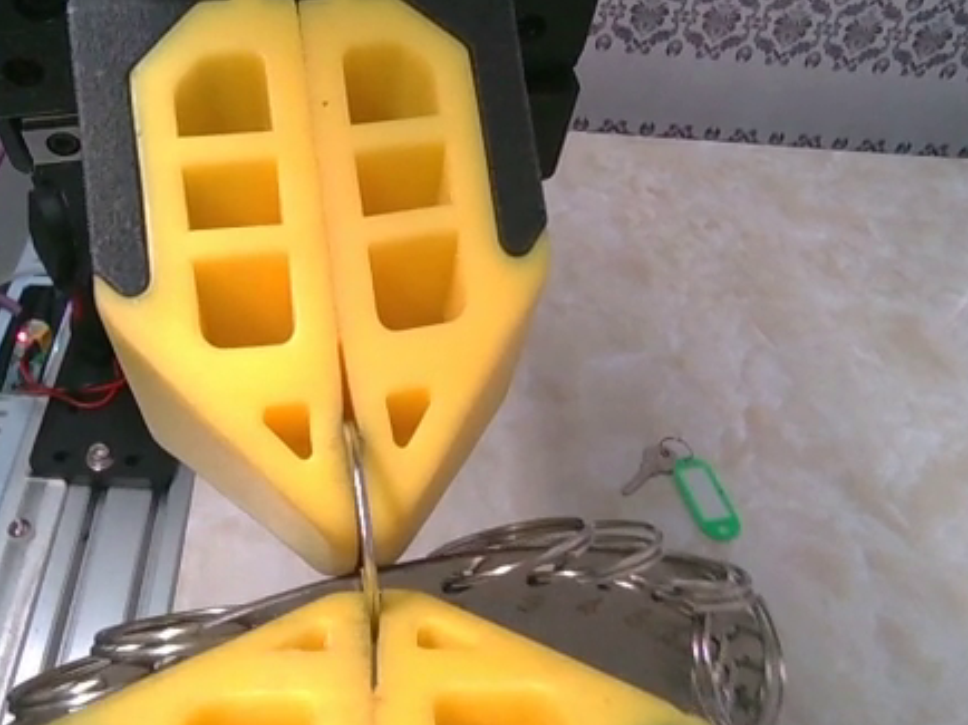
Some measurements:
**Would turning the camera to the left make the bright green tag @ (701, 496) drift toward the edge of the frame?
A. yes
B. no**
A

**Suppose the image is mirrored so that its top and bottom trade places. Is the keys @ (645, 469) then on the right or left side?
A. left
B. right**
B

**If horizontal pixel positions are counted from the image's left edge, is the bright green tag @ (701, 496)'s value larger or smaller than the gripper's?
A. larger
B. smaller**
A

